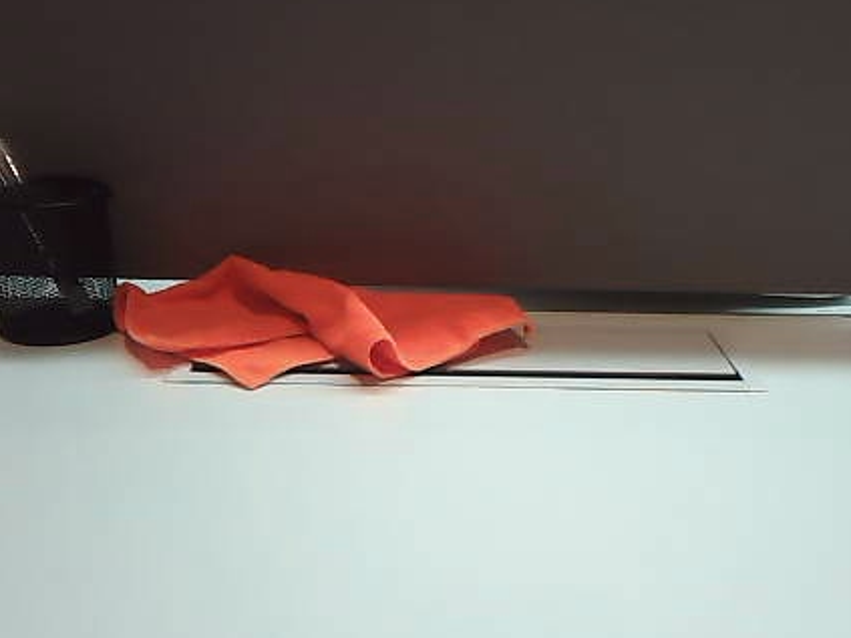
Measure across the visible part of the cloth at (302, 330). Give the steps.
Actual size ≈ 26.1 cm
Edge pixels: (116, 302), (466, 355)
Size in the image = √((466 − 116)² + (355 − 302)²) = 354 px
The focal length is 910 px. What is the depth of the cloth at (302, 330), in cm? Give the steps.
Distance from the camera = focal length × actual size ÷ size in the image = 910 × 26.1 ÷ 354 = 67.1 cm
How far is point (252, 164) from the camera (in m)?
0.679
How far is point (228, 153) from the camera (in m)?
0.675
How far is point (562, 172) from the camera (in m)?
0.688
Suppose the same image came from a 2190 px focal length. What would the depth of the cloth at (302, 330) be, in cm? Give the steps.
Distance from the camera = focal length × actual size ÷ size in the image = 2190 × 26.1 ÷ 354 = 161.5 cm
